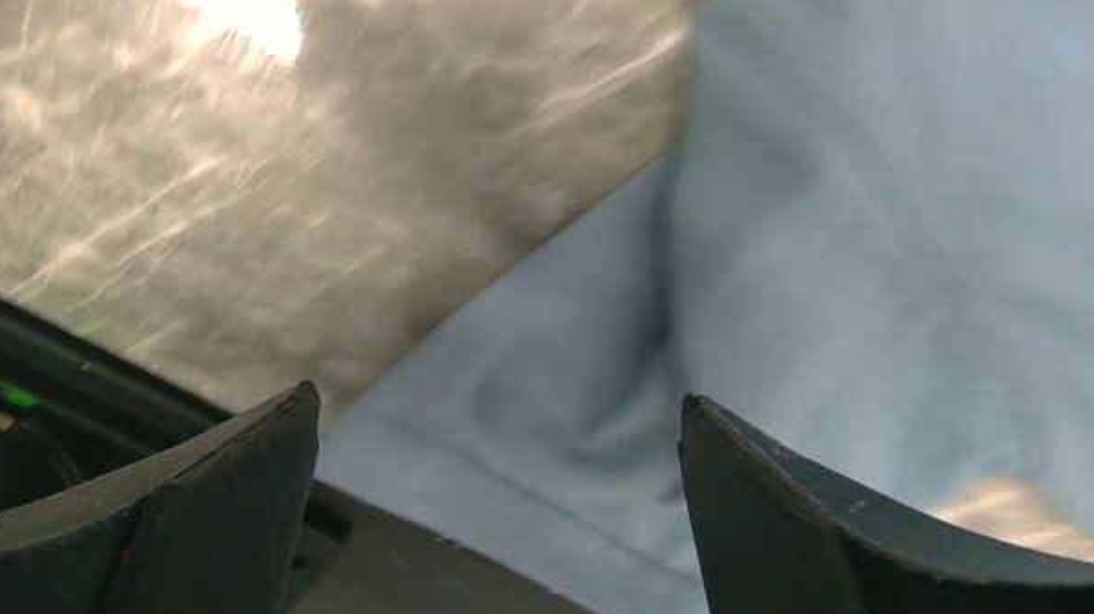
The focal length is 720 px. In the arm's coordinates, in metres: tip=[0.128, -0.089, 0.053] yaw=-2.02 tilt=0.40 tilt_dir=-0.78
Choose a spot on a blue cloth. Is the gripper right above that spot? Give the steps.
Blue cloth: pixel (863, 257)
Where the gripper would land: (481, 297)
Offset right in the image ≈ 0.106 m
Offset up in the image ≈ 0.009 m
Image right, in the arm's axes = (cos(yaw), sin(yaw)) = (cos(-2.02), sin(-2.02)) = (-0.434, -0.901)
Image up, in the arm's axes = (-sin(yaw), cos(yaw)) = (0.901, -0.434)
Move = offset right × image right + offset up × image up = 0.106 × (-0.434, -0.901) + 0.009 × (0.901, -0.434) = (-0.038, -0.099) m
New position = tip + move = (0.128, -0.089) + (-0.038, -0.099) = (0.090, -0.188) m
Distance to move = √((-0.038)² + (-0.099)²) = 0.106 m
Lined up (within 0.02 m)? 0.106 ≥ 0.02, so no
